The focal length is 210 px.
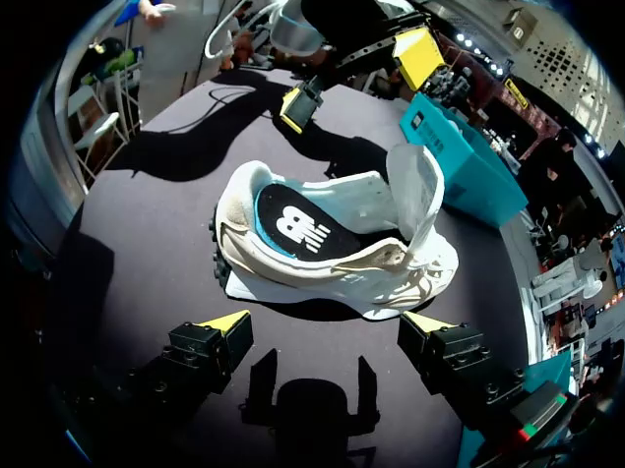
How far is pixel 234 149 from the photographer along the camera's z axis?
0.304 metres

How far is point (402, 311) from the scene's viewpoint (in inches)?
8.29

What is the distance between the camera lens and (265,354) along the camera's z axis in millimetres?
168

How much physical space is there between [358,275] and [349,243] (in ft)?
0.173

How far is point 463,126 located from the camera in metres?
0.520

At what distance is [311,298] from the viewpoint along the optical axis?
19.0 cm

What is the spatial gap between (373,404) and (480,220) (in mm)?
508

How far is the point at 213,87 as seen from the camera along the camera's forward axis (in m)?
0.433

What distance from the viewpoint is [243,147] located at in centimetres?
31.1

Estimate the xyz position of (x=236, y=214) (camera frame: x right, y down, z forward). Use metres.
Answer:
(-0.048, -0.012, 0.125)

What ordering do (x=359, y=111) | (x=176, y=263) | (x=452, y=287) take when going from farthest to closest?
(x=359, y=111), (x=452, y=287), (x=176, y=263)

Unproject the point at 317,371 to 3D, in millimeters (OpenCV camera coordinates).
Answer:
(3, 134, 171)

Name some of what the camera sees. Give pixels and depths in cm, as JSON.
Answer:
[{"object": "tongue", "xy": [416, 186], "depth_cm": 14.0}, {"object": "dark insole", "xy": [294, 227], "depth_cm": 15.4}]

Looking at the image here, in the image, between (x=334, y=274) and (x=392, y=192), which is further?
(x=392, y=192)

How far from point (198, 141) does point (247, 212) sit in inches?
10.92

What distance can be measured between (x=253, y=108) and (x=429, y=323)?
494 millimetres

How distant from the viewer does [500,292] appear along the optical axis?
0.986ft

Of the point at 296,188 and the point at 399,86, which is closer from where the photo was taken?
the point at 296,188
